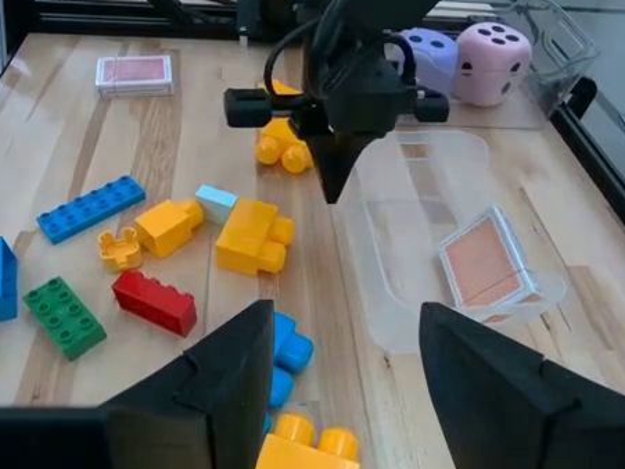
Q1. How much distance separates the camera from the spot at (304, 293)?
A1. About 40.2 cm.

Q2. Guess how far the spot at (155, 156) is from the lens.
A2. The camera is 50.0 cm from the spot at (155, 156).

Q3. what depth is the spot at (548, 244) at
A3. It's about 47.2 cm away.

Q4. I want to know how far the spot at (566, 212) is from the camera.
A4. The spot at (566, 212) sits about 50.7 cm away.

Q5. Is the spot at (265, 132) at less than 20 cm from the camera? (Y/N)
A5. N

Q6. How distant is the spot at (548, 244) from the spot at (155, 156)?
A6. Just about 43.2 cm.

